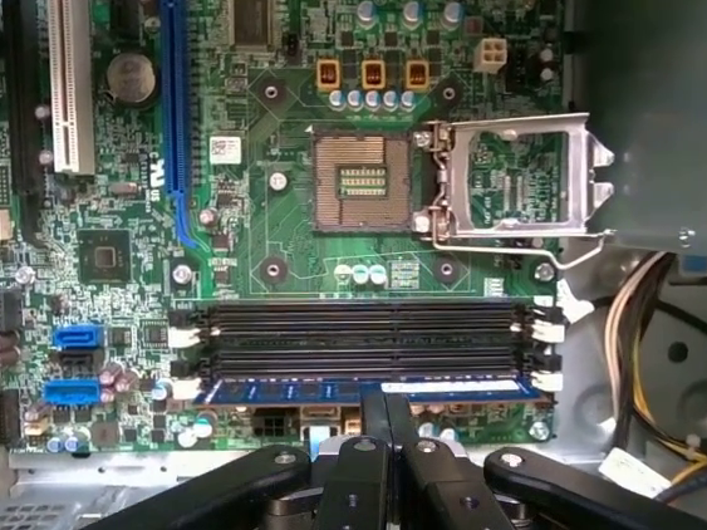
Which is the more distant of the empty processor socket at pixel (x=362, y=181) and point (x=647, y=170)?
the empty processor socket at pixel (x=362, y=181)
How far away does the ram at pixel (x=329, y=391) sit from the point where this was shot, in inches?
7.9 in
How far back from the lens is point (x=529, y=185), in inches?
8.4 in
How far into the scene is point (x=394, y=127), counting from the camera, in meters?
0.208 m
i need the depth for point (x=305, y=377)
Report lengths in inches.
8.2 in
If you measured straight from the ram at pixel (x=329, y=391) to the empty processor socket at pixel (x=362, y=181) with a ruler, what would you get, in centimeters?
8.8 cm
